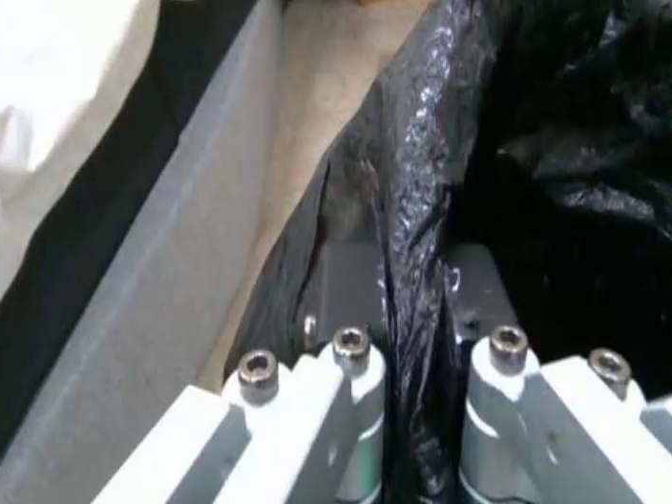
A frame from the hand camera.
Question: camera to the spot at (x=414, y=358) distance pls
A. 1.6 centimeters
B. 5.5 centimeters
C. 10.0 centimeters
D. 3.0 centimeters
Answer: C

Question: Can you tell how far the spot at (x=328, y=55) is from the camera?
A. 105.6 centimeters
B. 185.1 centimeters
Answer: A

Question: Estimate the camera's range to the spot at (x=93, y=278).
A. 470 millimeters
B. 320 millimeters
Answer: A

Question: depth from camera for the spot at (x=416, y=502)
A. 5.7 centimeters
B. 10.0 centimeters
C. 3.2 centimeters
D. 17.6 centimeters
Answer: B

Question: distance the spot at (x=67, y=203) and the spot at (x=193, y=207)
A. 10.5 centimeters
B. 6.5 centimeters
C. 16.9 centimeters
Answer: C

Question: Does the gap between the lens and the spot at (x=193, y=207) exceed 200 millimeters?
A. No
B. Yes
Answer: B

